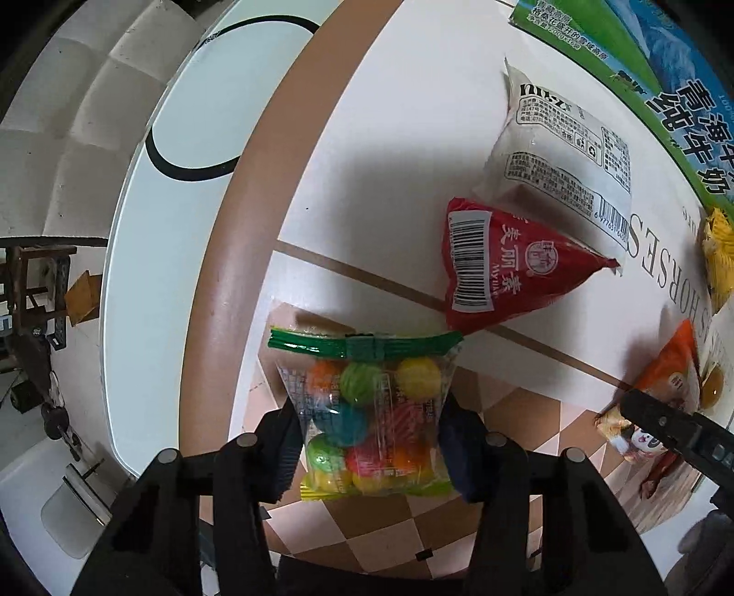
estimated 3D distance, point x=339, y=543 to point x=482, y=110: 0.294 m
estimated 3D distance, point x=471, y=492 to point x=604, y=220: 0.125 m
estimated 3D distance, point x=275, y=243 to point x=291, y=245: 0.008 m
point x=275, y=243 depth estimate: 0.123 m
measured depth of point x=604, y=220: 0.091 m
